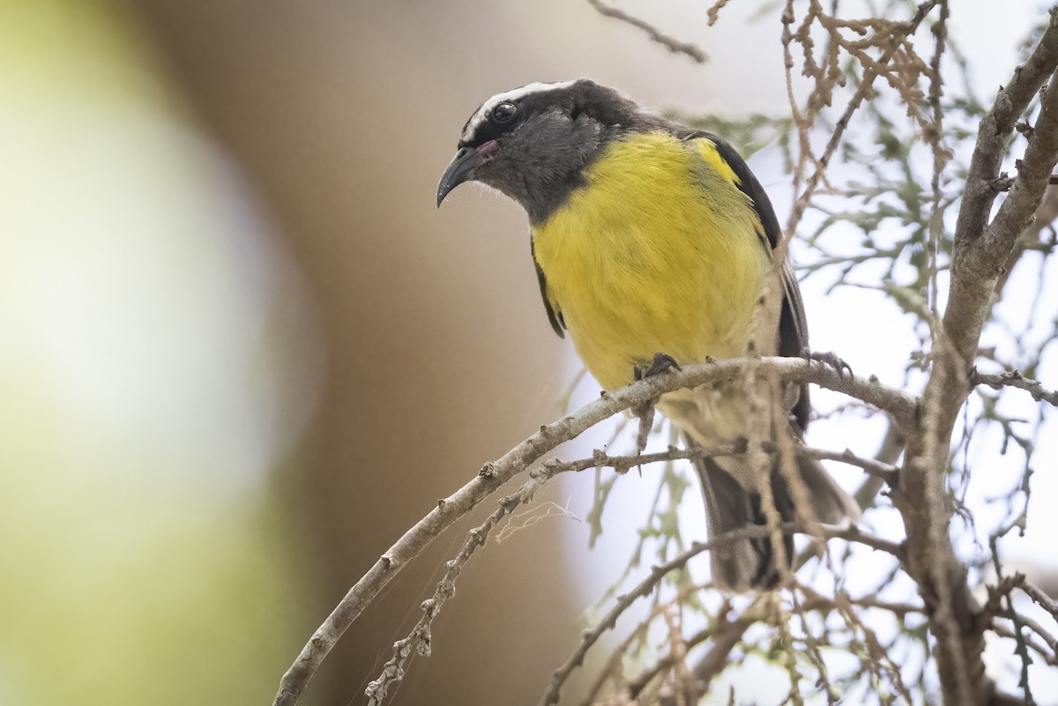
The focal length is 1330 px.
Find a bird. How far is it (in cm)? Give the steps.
Position in the image: (657, 281)
Edge pixels: (539, 83), (788, 564)
Apparent span = √((788 − 539)² + (564 − 83)²) = 542 px
Actual span ≈ 9.6 cm
Distance from the camera = focal length × actual span ÷ apparent span = 1330 × 9.6 ÷ 542 = 23.6 cm
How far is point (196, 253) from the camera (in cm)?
25.1
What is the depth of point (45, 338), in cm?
24.3
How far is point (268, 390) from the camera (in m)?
0.239
